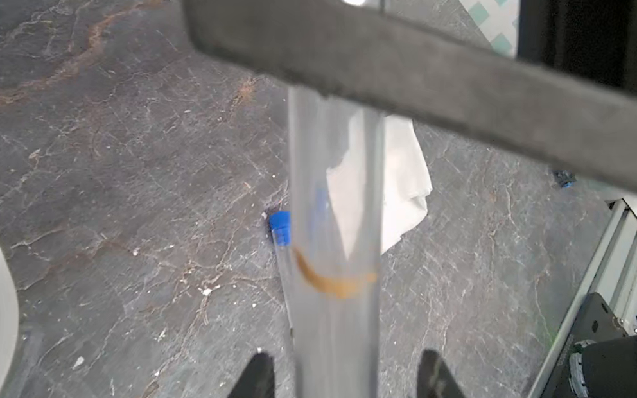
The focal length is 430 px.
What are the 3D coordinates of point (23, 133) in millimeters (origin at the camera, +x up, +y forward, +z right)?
(38, 261, -174)

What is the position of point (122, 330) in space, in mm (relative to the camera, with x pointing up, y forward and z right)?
(-65, 253, -106)

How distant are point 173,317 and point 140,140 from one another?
11.0 cm

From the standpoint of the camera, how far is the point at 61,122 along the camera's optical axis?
10.77 inches

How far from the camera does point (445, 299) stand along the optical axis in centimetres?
37.8

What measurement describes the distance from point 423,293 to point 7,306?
283 mm

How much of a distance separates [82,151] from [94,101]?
0.035 meters

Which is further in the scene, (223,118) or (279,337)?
(223,118)

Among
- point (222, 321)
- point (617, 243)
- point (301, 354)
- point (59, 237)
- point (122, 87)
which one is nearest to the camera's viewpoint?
point (301, 354)

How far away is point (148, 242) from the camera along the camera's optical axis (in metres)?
0.275

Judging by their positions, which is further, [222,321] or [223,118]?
[223,118]

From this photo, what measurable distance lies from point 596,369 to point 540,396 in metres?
0.056

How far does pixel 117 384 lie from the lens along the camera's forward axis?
0.244 meters

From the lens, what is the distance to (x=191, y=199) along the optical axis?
29.8 cm

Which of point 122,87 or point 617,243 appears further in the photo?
point 617,243

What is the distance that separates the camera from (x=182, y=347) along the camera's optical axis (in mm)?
265

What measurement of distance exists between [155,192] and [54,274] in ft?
0.225

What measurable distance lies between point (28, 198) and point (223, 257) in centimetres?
11.4

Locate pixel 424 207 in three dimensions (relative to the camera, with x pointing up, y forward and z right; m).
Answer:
(-0.006, 0.402, 0.100)

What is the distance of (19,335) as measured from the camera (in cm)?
23.0

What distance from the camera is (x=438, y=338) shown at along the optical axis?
358 millimetres

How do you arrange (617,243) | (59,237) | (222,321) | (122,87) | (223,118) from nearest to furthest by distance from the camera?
(59,237)
(222,321)
(122,87)
(223,118)
(617,243)

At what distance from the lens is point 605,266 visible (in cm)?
52.0
